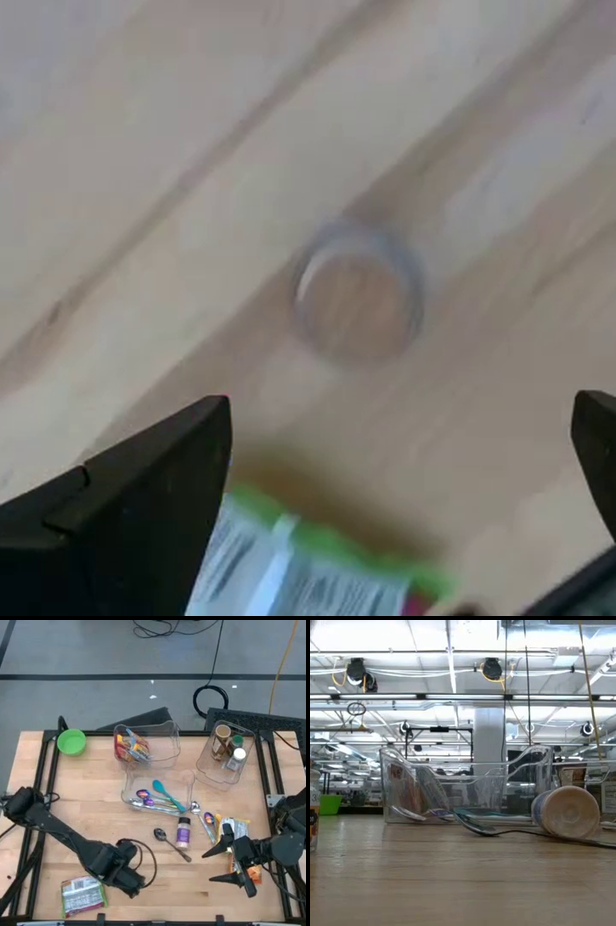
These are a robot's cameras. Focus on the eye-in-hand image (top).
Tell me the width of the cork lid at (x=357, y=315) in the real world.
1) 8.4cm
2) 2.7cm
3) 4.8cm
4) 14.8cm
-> 3)
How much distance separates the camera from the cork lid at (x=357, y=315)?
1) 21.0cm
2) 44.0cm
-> 1)
